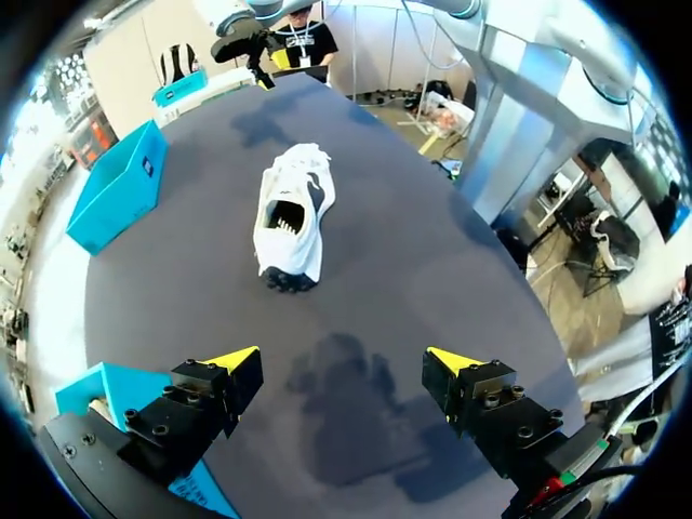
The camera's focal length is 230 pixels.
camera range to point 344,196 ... 41.1 cm
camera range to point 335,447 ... 23.0 cm
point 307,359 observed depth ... 28.6 cm
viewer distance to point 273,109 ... 59.7 cm
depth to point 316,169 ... 34.5 cm
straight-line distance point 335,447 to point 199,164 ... 67.8 cm
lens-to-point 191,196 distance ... 42.6 cm
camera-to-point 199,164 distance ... 48.0 cm
